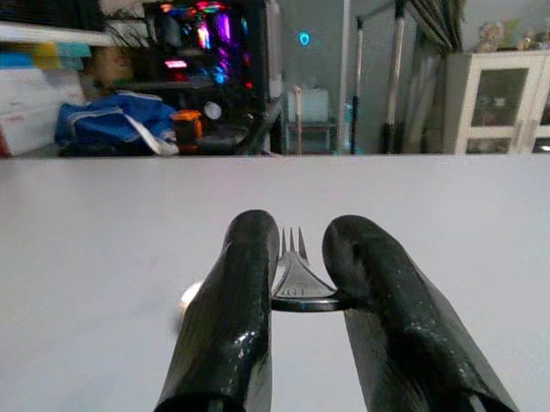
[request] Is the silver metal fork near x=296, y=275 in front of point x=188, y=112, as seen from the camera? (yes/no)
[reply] yes
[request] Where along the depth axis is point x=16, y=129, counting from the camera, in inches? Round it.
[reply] 36 in
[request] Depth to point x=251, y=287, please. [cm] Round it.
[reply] 6 cm
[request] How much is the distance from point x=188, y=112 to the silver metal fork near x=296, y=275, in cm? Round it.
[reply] 87 cm
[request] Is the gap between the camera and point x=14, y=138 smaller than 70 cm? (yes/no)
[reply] no
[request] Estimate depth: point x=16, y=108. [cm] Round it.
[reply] 92 cm
